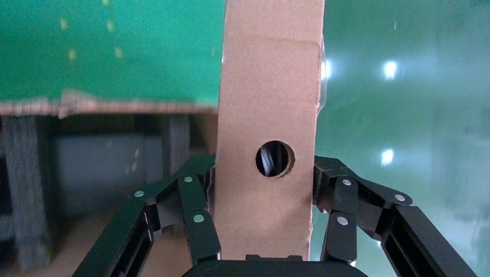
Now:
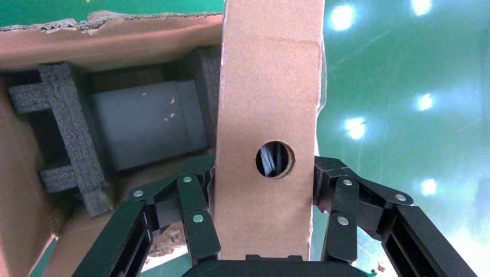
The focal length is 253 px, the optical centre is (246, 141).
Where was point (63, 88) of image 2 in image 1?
[23, 139]
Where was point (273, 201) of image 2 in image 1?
moved
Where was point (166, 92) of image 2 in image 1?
[132, 144]
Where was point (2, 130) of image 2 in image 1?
out of view
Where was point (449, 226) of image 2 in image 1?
out of view
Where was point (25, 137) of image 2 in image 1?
out of view
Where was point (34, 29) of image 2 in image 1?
[5, 106]
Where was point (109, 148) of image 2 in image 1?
[61, 192]
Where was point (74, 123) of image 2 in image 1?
[27, 173]
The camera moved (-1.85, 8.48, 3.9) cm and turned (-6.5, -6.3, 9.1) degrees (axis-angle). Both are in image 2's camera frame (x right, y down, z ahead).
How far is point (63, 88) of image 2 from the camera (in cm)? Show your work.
Same point in image 1: (23, 139)
Lens distortion: small
Without the rotation = (23, 139) rotated by (6.5, 6.3, -9.1) degrees = (68, 142)
Shift in y = 142 - 88 = 54 px
Pixels from centre = 142 - 141 = 1 px
Depth = (focal length · move down - pixels from centre · move ahead) / shift = (253 · 8.48 - 1 · 3.9) / 54 = (2145.44 - 3.9) / 54 = 2141.54 / 54 = 39.7 cm
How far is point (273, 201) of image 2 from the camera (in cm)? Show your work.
Same point in image 1: it moved, so can't triangulate
Depth by eye ≈ 12.6 cm
